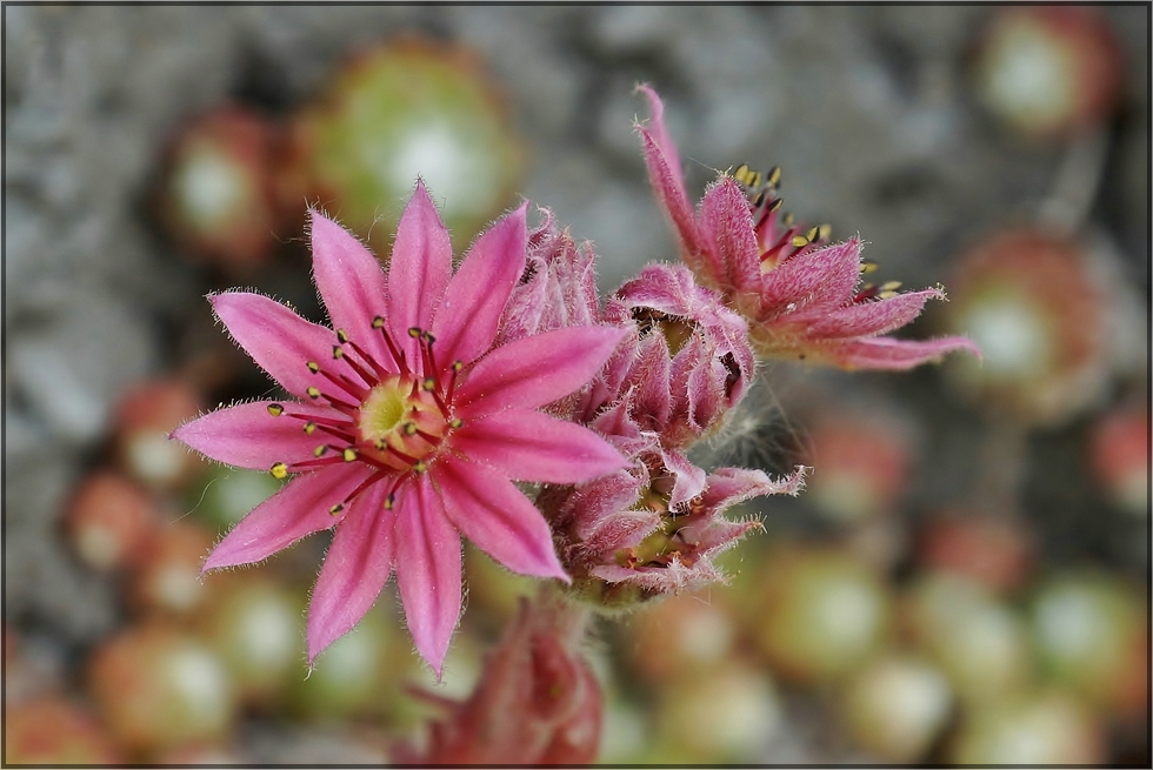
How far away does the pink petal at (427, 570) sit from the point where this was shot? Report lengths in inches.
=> 2.7
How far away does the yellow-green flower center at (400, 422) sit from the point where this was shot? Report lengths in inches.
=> 2.8
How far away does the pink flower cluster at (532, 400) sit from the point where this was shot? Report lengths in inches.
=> 2.7
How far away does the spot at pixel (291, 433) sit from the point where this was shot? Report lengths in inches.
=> 2.9
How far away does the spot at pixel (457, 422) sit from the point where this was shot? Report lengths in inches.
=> 2.8
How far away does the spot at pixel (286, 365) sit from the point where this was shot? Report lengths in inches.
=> 2.9
